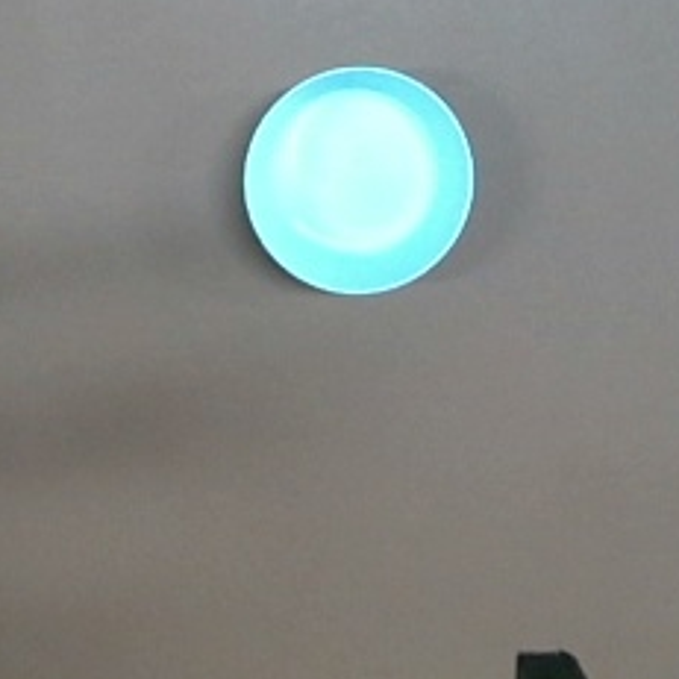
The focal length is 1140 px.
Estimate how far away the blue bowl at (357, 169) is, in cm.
61.0
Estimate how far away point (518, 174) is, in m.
0.633
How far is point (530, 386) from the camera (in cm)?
65.6
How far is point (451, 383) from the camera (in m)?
0.658
